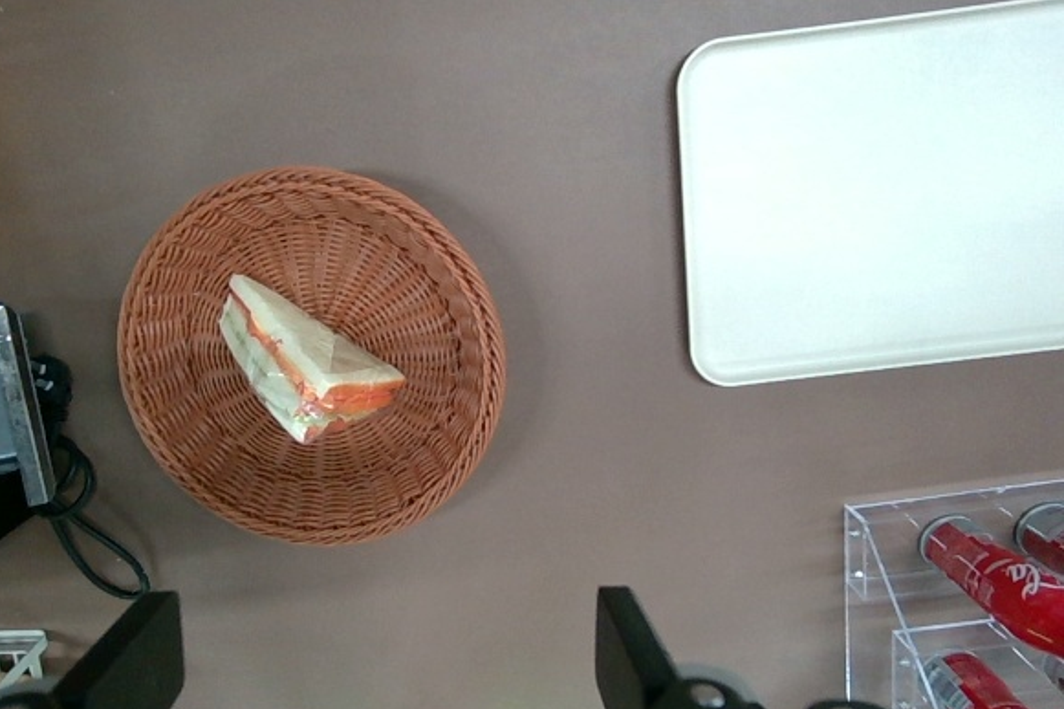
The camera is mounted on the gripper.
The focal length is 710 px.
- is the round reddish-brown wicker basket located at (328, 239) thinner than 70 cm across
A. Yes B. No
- A
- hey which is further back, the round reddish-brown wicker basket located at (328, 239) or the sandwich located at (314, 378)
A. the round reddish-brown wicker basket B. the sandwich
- A
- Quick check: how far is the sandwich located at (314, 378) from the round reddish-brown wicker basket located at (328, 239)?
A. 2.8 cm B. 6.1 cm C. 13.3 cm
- C
